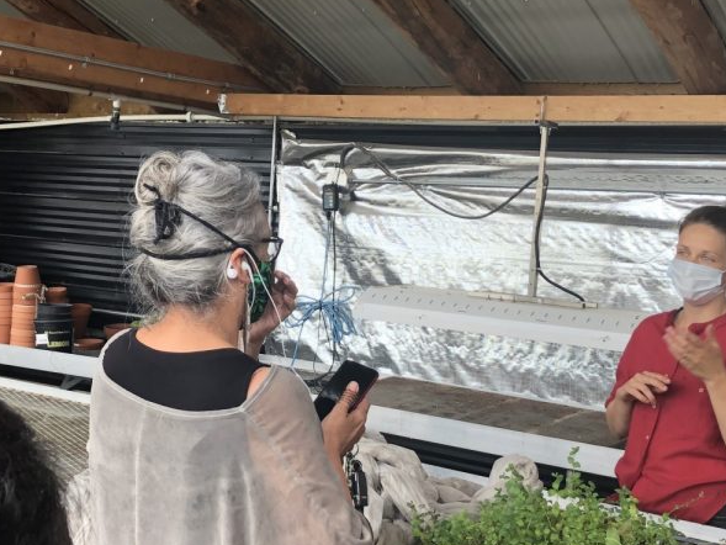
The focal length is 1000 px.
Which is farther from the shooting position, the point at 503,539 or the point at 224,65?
the point at 224,65

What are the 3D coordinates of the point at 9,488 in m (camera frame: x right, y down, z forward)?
(-0.25, 0.15, 0.67)

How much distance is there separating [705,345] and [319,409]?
1.06m

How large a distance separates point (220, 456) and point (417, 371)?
12.3 ft

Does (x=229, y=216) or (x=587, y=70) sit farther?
(x=587, y=70)

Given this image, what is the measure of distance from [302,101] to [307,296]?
3.76 feet

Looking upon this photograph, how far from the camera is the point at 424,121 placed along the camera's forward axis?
433 centimetres

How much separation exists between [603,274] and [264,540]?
3.41m

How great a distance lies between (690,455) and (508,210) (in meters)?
2.34

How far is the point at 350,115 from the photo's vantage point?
4.52 metres

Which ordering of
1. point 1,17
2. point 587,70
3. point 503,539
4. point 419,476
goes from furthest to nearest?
point 587,70 → point 1,17 → point 419,476 → point 503,539

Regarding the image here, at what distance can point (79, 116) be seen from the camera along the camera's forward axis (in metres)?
6.17

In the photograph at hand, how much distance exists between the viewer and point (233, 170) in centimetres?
168

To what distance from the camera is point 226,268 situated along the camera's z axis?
1.59 m

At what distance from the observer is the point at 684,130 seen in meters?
4.40

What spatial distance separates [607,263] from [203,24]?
87.3 inches

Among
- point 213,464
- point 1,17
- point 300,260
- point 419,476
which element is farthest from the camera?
point 300,260

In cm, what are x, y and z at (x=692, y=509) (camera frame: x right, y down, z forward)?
(83, 60, 260)

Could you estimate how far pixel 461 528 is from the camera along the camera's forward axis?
2.11m

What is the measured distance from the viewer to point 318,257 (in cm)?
539

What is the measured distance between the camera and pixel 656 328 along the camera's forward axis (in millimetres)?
2830

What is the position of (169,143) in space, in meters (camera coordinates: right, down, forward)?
(-1.13, -0.75, 5.77)

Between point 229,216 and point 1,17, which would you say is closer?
point 229,216
